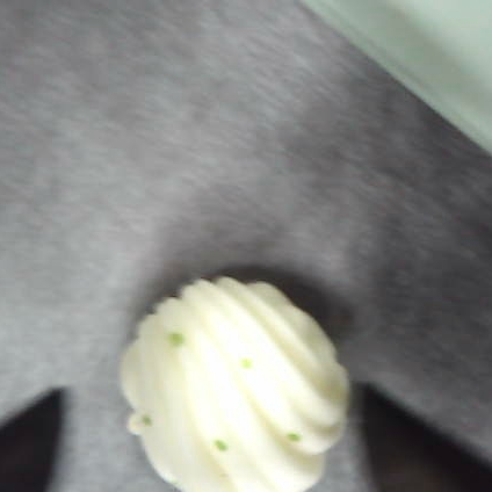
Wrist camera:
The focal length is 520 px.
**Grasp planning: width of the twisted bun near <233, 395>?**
roughly 5.7 centimetres

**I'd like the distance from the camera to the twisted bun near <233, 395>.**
I'd say 11.3 centimetres.

